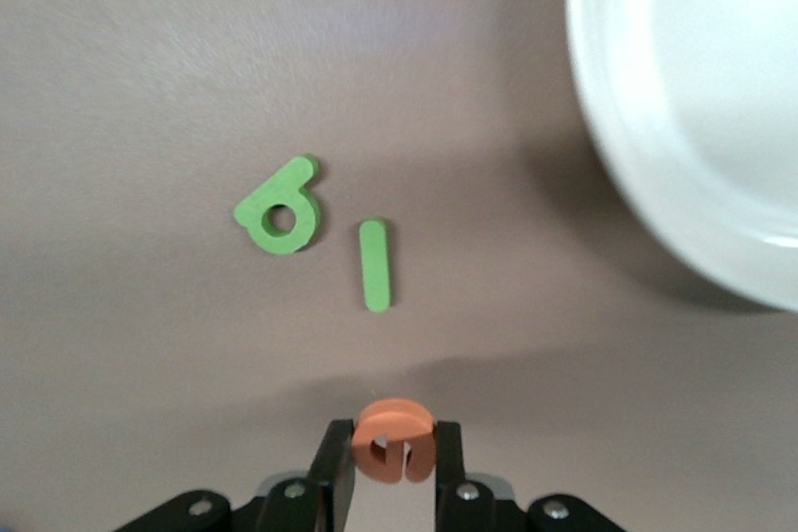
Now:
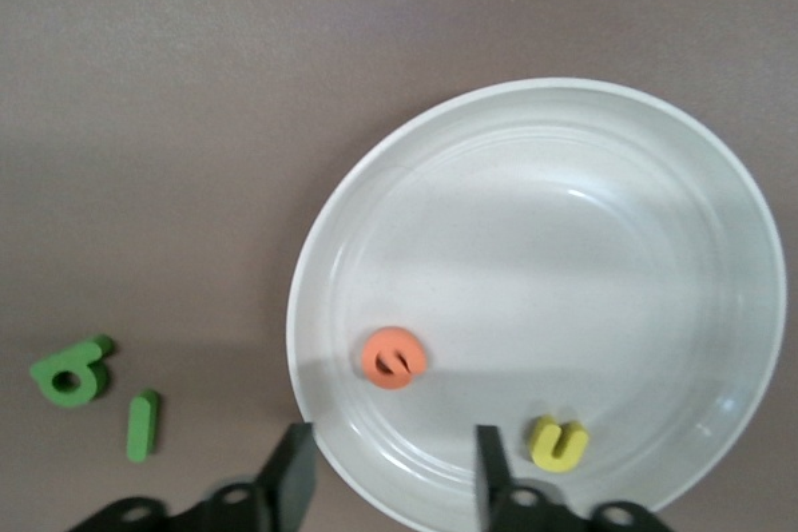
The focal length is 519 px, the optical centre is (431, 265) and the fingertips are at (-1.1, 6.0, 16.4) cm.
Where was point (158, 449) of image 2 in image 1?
[399, 293]
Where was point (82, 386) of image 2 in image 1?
[297, 222]
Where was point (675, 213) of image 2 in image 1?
out of view
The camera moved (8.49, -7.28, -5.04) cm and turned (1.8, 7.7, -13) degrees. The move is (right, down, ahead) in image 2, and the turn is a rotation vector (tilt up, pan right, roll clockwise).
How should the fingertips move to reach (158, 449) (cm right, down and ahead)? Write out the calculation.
Match in image 1: (399, 293)
Lens distortion: small
Corrected for the turn = (399, 293) rotated by (-1.8, -7.7, 13) degrees = (321, 294)
Disparity in x = 321 - 158 = 163 px
Pixels from centre = 321 - 431 = -110 px
Depth = (focal length * move right - pixels from centre * move ahead) / disparity = (519 * 8.49 - (-110) * (-5.04)) / 163 = (4406.31 - 554.4) / 163 = 3851.91 / 163 = 23.6 cm
Right of the camera ~ -12.5 cm
Down from the camera ~ 8.5 cm
From the fingertips = (right, down, depth) - fingertips = (-12.5, 8.5, 23.6) - (-1.1, 6.0, 16.4) = (-11.4, 2.5, 7.2) cm
Between the fingers? no
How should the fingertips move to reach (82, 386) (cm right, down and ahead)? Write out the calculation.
Match in image 1: (297, 222)
Lens distortion: small
Corrected for the turn = (297, 222) rotated by (-1.8, -7.7, 13) degrees = (233, 198)
Disparity in y = 198 - 386 = -188 px
Pixels from centre = 198 - 265 = -67 px
Depth = (focal length * move down - pixels from centre * move ahead) / disparity = (519 * (-7.28) - (-67) * (-5.04)) / (-188) = (-3778.32 - 337.68) / (-188) = -4116 / (-188) = 21.9 cm
Right of the camera ~ -14.9 cm
Down from the camera ~ 5.2 cm
From the fingertips = (right, down, depth) - fingertips = (-14.9, 5.2, 21.9) - (-1.1, 6.0, 16.4) = (-13.8, -0.8, 5.5) cm
Between the fingers? no
